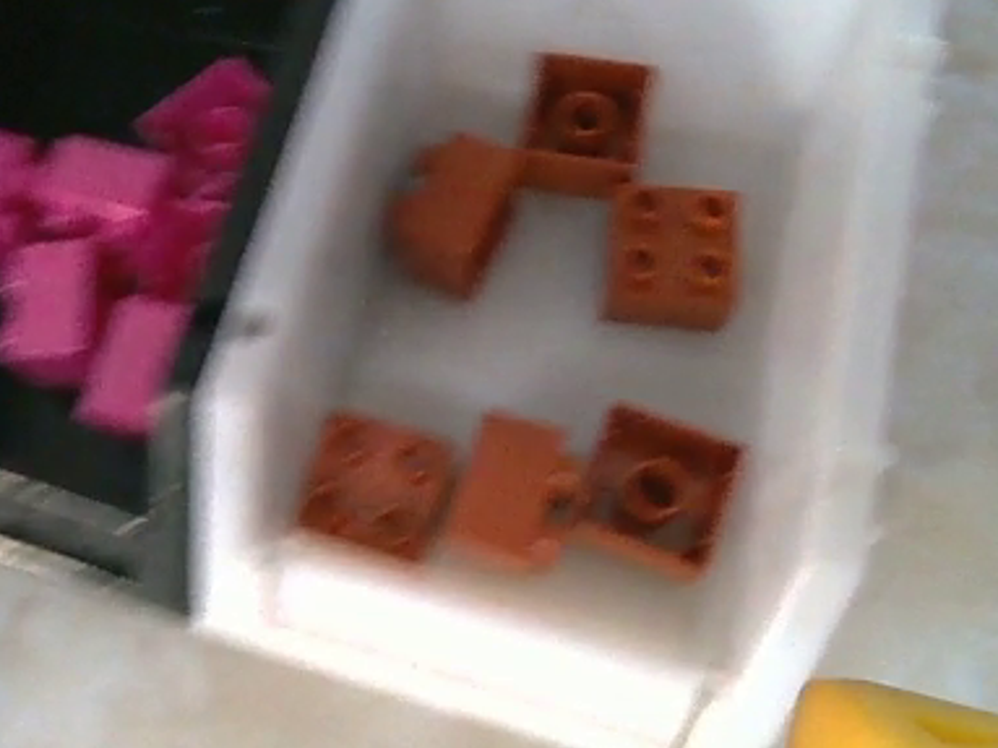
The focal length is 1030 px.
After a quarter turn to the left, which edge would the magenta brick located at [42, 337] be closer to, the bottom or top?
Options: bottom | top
bottom
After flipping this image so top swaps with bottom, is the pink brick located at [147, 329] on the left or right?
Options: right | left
left
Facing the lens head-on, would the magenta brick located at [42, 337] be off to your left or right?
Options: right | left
right
